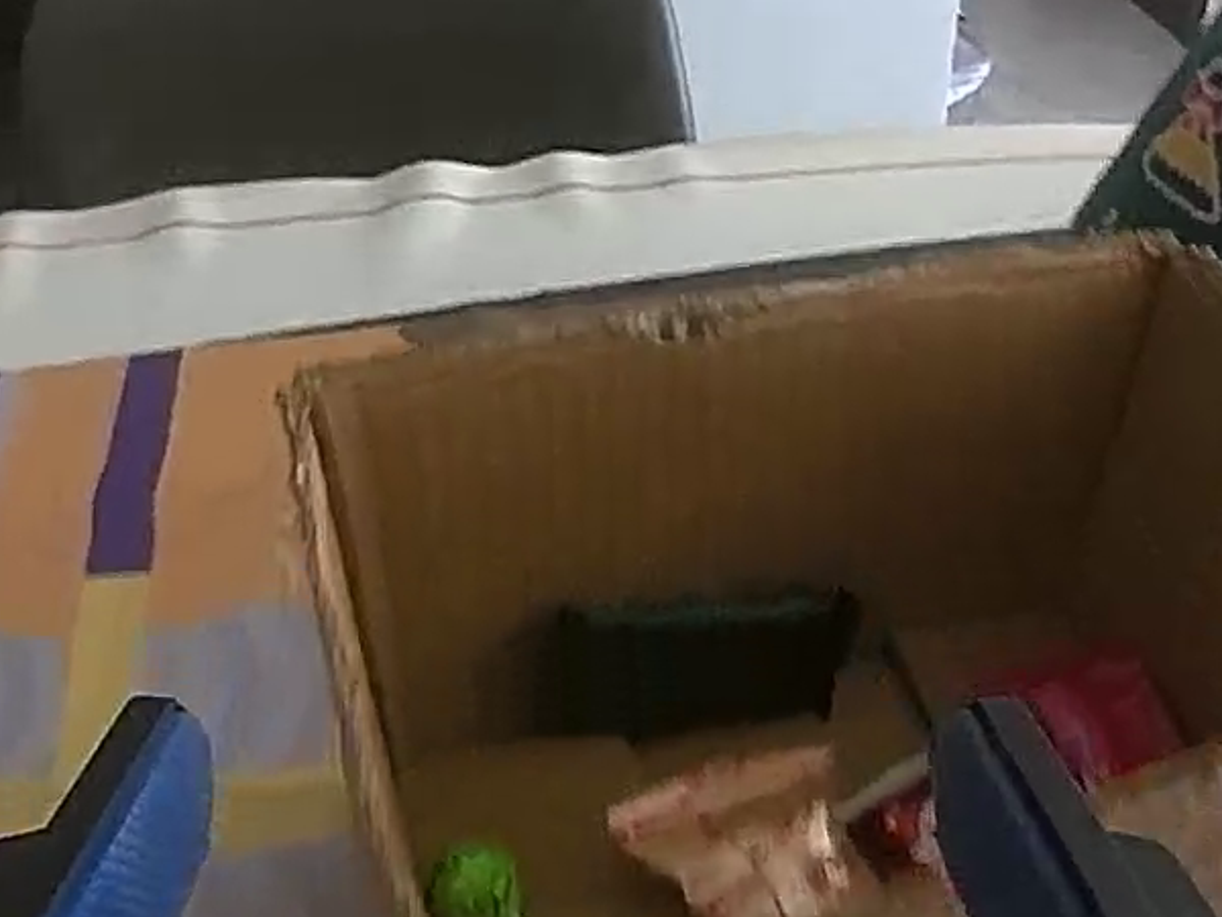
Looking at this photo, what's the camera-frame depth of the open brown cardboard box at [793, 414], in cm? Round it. 30 centimetres, roughly.
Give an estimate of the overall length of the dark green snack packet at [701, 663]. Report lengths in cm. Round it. About 9 centimetres.
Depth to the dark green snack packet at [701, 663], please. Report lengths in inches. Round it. 13 inches.
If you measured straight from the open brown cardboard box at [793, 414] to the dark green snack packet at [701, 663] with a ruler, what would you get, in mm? ~76 millimetres
